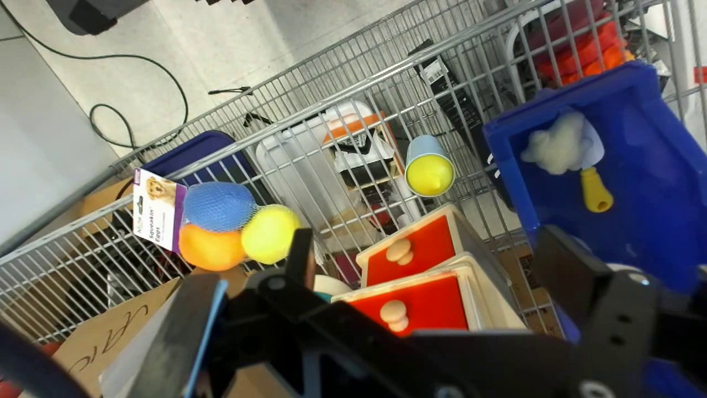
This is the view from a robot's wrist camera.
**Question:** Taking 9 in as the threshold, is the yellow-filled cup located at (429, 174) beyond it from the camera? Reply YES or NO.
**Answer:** YES

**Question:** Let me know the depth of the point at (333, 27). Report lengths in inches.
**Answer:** Approximately 42.2 in.

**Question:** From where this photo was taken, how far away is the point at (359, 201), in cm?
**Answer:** Depth: 94.0 cm.

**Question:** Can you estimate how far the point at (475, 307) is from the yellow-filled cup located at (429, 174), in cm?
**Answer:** I'd say 12.8 cm.

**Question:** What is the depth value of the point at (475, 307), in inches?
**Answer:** Around 13.7 in.

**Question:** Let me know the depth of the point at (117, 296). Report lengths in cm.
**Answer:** It's 73.1 cm away.

